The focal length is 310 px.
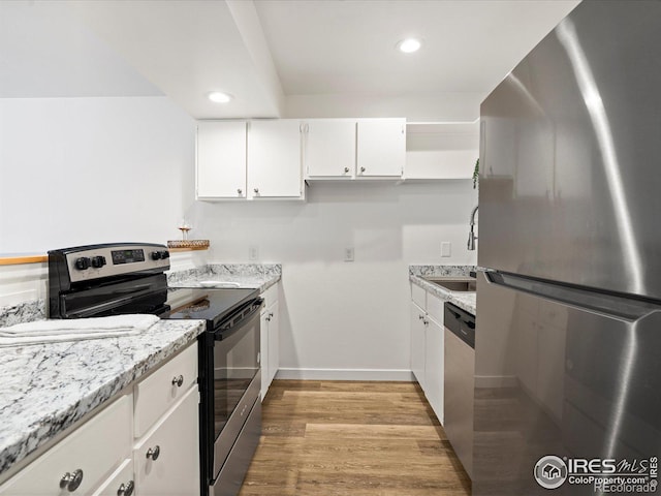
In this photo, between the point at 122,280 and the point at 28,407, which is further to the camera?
the point at 122,280

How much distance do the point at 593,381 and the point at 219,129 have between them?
258cm

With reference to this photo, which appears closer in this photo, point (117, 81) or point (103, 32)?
point (103, 32)

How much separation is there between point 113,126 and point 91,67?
540 millimetres

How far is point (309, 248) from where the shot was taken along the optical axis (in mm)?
2814

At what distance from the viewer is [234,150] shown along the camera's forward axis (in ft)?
7.98

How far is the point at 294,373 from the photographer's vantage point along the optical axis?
110 inches

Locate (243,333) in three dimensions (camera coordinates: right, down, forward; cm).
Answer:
(-42, 41, 151)

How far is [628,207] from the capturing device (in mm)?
556

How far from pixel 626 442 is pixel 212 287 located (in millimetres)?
1903

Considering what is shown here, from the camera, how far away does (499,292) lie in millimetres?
973

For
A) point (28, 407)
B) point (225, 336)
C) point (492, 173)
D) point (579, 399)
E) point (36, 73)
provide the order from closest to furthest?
point (28, 407), point (579, 399), point (492, 173), point (225, 336), point (36, 73)

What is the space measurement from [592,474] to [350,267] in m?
2.24

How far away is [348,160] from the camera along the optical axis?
2.46m

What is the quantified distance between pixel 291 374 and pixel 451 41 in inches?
113

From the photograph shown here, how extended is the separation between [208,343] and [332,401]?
1.56 meters

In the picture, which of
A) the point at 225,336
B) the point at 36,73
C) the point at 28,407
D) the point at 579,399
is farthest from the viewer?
the point at 36,73

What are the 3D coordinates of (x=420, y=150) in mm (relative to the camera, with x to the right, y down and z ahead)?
(801, -865, 2756)

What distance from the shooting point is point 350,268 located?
9.25 ft

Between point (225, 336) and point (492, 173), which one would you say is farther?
point (225, 336)

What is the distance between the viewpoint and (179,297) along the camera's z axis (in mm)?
1653

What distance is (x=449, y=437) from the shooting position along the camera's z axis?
5.72 feet

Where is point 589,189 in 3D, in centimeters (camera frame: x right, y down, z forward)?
(53, -12, 63)
